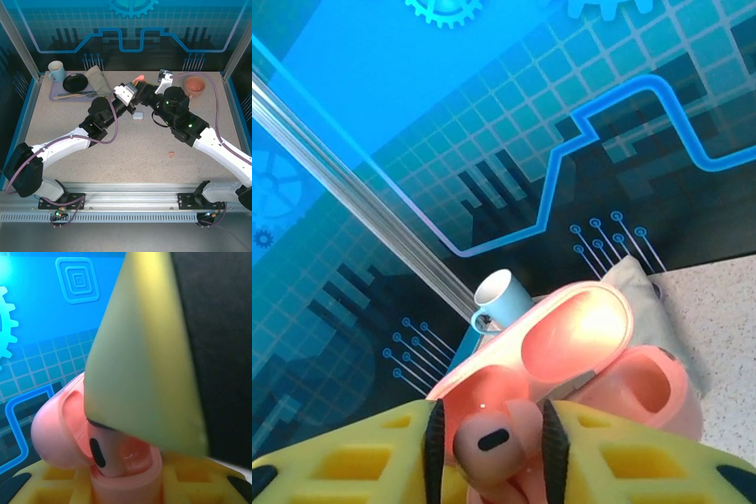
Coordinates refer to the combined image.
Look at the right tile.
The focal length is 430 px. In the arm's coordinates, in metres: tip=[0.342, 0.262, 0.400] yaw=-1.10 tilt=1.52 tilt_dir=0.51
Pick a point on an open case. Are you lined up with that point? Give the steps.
Open case: at (589, 331)
Where the gripper would land, going straight down: (513, 438)
Gap right in the picture: about 0.025 m
Gap up in the picture: about 0.019 m
Picture right, in the arm's axes = (cos(yaw), sin(yaw)) = (cos(-1.10), sin(-1.10)) = (0.454, -0.891)
Picture up, in the arm's axes = (-sin(yaw), cos(yaw)) = (0.891, 0.454)
Move = gap right * picture right + gap up * picture up = 0.025 * (0.454, -0.891) + 0.019 * (0.891, 0.454) = (0.028, -0.014) m
New position = tip + move = (0.342, 0.262) + (0.028, -0.014) = (0.370, 0.248) m
Length of the move = sqrt(0.028^2 + (-0.014)^2) = 0.031 m
Lined up (within 0.02 m)? 0.031 >= 0.02, so no
